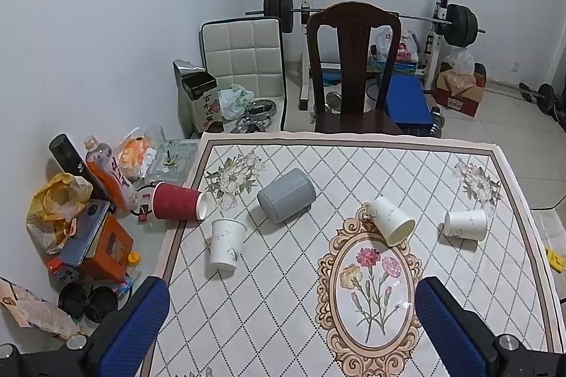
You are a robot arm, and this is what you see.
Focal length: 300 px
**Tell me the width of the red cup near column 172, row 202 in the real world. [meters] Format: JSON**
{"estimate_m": 0.071}

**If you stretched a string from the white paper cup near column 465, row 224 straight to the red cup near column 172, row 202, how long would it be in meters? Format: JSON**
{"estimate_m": 0.632}

